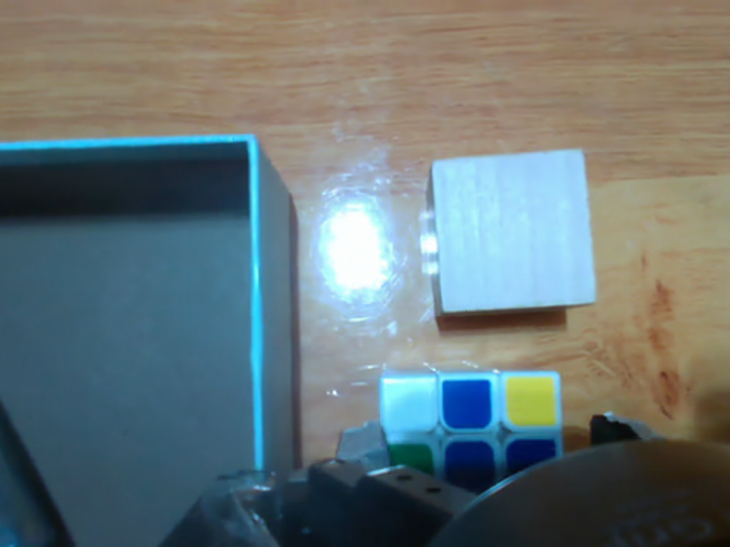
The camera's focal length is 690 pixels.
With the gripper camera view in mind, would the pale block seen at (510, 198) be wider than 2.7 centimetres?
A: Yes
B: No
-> A
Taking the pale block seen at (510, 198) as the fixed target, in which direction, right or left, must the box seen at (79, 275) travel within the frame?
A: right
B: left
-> A
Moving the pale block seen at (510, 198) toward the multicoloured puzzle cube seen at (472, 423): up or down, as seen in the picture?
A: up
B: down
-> B
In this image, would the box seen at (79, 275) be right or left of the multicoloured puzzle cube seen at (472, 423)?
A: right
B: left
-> B
